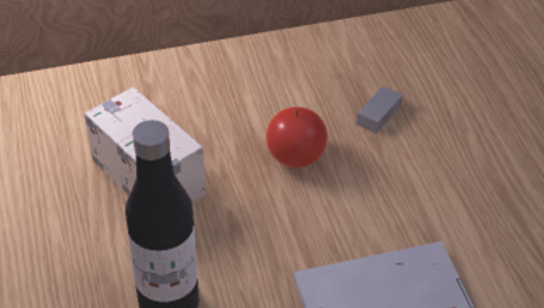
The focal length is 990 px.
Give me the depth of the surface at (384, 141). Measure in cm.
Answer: 113.2 centimetres.
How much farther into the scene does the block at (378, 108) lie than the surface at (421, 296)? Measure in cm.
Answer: 17.5 centimetres.
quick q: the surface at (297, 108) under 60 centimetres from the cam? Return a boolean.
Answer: False
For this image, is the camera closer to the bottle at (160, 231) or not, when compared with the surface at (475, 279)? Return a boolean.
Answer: True
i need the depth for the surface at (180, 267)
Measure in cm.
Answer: 89.6 centimetres.
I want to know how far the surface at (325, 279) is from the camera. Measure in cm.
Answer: 98.1 centimetres.
